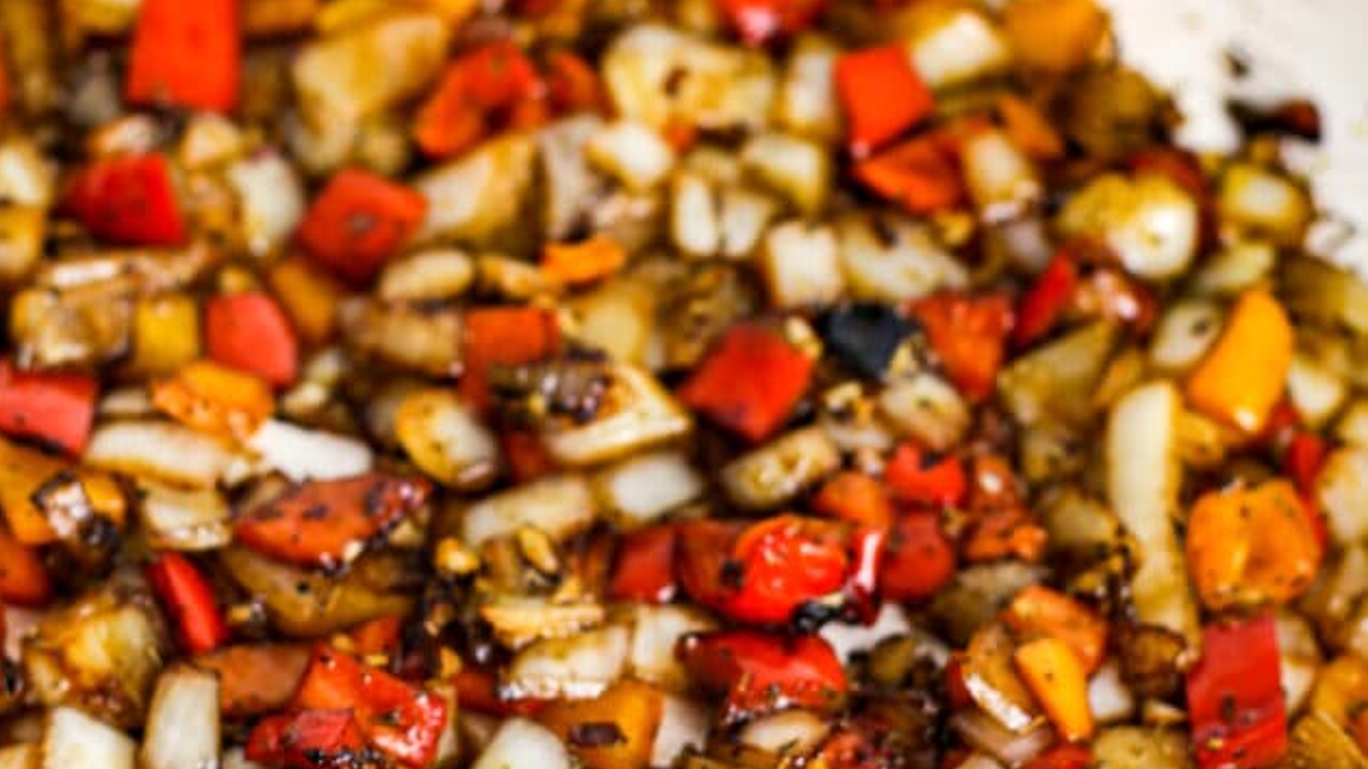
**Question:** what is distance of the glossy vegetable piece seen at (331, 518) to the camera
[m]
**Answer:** Roughly 0.532 m from the viewpoint.

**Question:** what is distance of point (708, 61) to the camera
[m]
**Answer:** Roughly 0.591 m from the viewpoint.

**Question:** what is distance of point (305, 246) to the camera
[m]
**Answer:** Roughly 0.579 m from the viewpoint.

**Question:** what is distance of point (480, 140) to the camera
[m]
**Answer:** Roughly 0.587 m from the viewpoint.

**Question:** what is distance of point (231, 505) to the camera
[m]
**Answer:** Roughly 0.542 m from the viewpoint.

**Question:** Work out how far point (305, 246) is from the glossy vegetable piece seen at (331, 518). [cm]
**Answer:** ~6.6 cm

